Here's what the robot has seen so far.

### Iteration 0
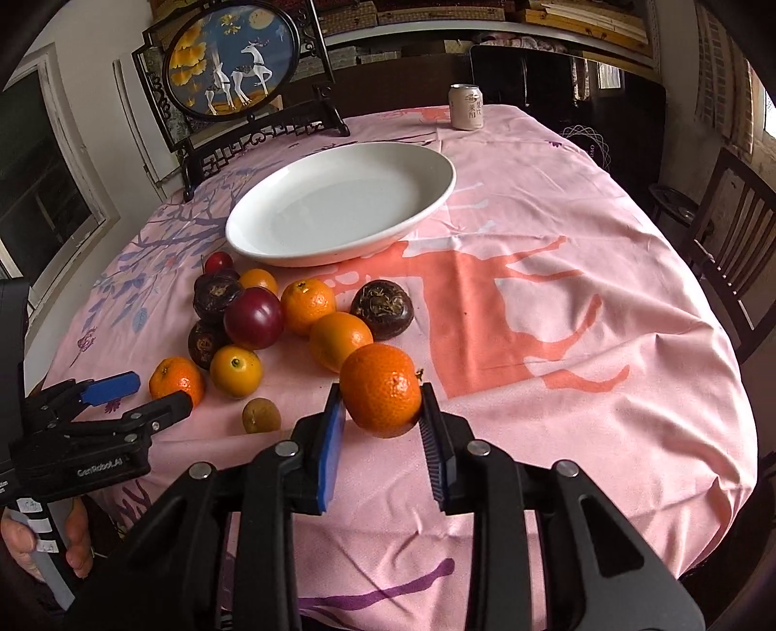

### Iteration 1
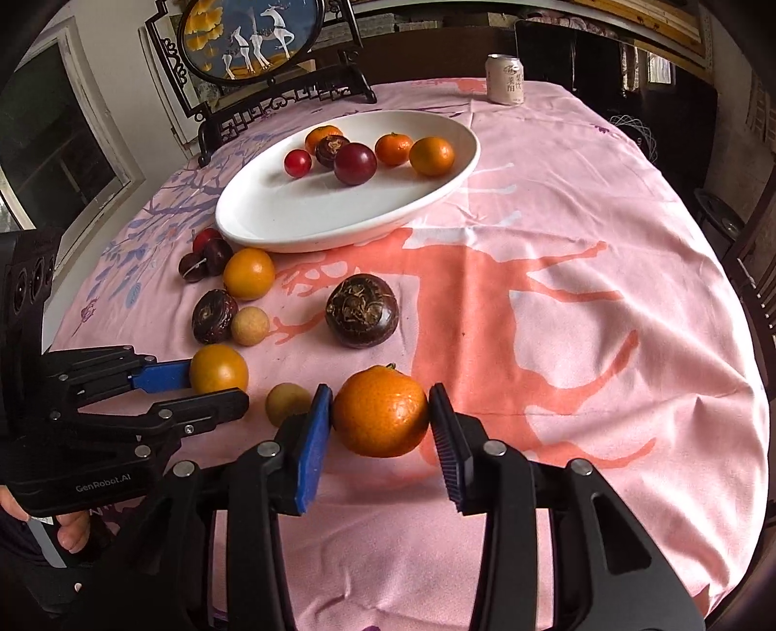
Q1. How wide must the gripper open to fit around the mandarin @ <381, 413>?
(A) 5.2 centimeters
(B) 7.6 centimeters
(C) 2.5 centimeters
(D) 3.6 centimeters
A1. D

